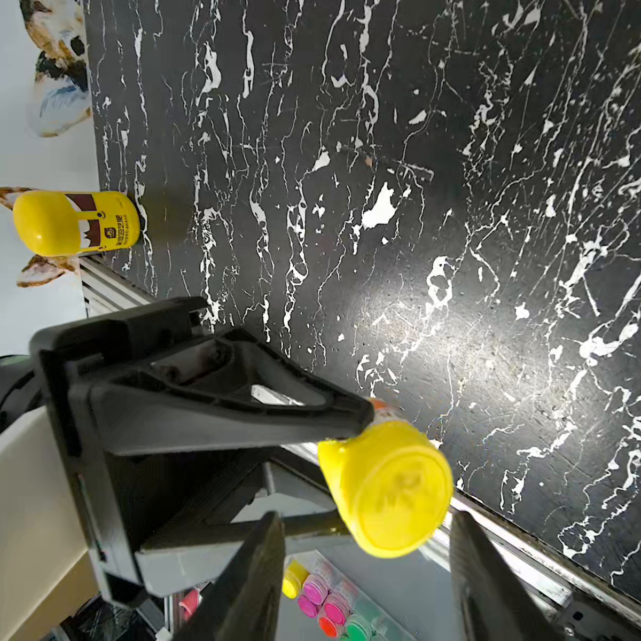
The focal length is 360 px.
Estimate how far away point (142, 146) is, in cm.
45.9
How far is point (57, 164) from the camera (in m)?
0.548
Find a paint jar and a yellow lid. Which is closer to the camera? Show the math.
Paint jar: pixel (342, 599), depth ≈ 47.8 cm
Yellow lid: pixel (385, 470), depth ≈ 9.6 cm
Compare the depths: 9.6 < 47.8
Answer: yellow lid
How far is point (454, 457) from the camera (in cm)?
35.5
